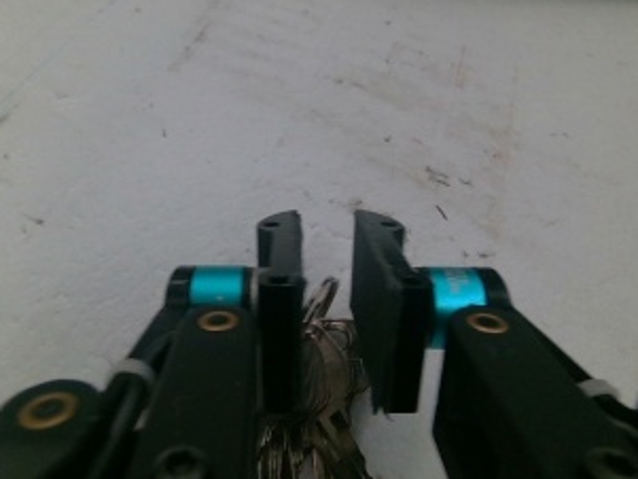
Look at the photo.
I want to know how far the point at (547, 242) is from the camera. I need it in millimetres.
148 mm or so.
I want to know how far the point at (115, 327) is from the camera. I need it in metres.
It's 0.11 m away.
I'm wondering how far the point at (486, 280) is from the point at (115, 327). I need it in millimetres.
Straight line: 83 mm.
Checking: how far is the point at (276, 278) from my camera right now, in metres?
Around 0.08 m.
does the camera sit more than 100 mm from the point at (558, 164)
yes
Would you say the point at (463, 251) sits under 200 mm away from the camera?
yes
